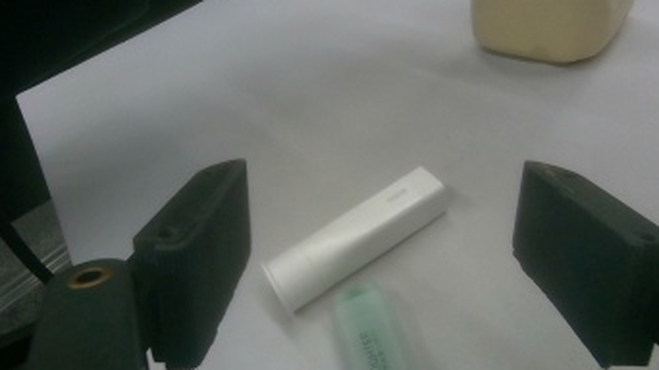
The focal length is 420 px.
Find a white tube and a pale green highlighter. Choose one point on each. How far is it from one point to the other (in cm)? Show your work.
White tube: at (357, 236), depth ≈ 18.3 cm
Pale green highlighter: at (382, 347), depth ≈ 15.1 cm
Difference across the image ≈ 3.6 cm
Depth difference = 18.3 - 15.1 = 3.2 cm
Distance = √(difference across the image² + depth difference²) = √(3.6² + 3.2²) = 4.8 cm
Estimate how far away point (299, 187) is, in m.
0.24
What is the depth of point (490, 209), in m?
0.20
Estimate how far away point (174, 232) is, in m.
0.07
